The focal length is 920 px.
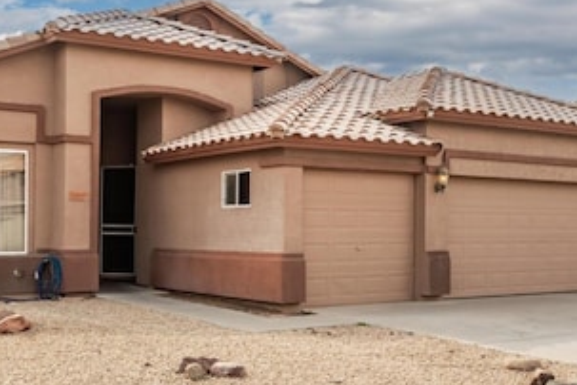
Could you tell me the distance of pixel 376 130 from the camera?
16.0m

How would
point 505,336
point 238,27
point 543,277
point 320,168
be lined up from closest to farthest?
1. point 505,336
2. point 320,168
3. point 543,277
4. point 238,27

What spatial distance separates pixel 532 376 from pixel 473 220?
846cm

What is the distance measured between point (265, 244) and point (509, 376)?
6.36m

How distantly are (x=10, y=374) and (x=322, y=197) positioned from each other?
291 inches

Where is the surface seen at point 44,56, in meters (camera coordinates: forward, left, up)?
(16.96, 4.45, 2.48)

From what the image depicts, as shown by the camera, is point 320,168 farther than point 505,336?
Yes

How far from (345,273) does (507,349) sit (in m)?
4.74

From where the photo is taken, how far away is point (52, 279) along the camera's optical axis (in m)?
16.5

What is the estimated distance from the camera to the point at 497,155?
1753 centimetres

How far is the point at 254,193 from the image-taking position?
15369 mm

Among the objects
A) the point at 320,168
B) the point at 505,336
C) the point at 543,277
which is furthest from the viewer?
the point at 543,277

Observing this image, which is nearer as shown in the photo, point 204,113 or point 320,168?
point 320,168

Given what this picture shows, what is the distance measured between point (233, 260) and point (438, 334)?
15.1ft

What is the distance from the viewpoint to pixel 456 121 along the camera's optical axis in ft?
55.6

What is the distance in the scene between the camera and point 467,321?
1380 cm

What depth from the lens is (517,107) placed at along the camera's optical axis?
18343 mm

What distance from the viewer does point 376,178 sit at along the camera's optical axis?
16.0 meters

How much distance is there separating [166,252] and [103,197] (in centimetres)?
266

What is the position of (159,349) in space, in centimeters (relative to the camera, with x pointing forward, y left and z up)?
(1058, 149, -181)

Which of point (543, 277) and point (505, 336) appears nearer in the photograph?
point (505, 336)

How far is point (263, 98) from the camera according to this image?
68.4 ft

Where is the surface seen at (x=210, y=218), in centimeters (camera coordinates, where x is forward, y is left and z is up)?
(1658, 140, -47)
